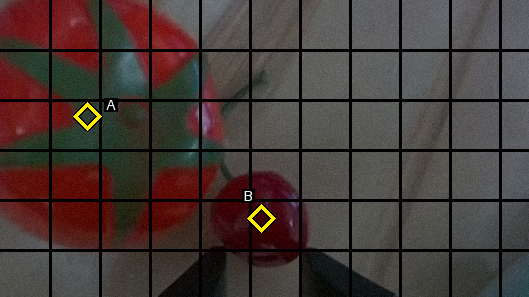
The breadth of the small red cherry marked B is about 0.027 m.
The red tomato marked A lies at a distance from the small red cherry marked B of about 0.048 m.
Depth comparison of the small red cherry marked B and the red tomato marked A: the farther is the small red cherry.
